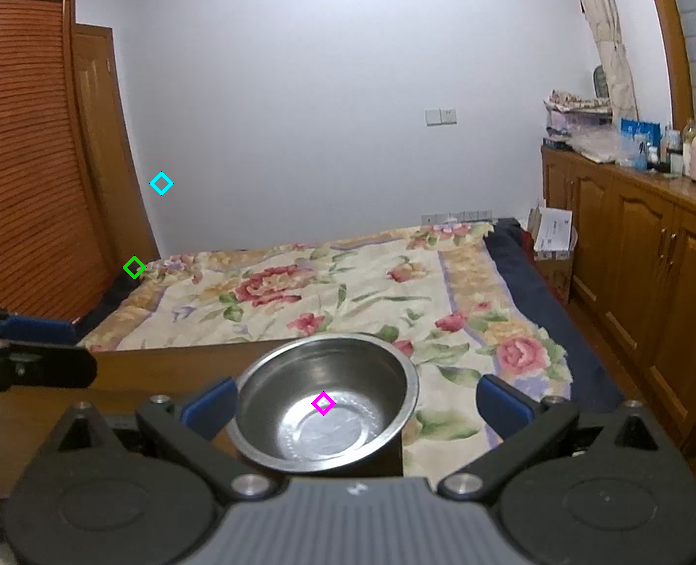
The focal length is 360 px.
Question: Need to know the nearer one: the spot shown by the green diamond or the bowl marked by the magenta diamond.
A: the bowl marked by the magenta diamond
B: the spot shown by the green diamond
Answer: A: the bowl marked by the magenta diamond

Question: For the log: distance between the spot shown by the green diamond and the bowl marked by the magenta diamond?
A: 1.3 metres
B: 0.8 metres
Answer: A: 1.3 metres

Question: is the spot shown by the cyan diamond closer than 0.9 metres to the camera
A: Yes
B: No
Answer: B: No

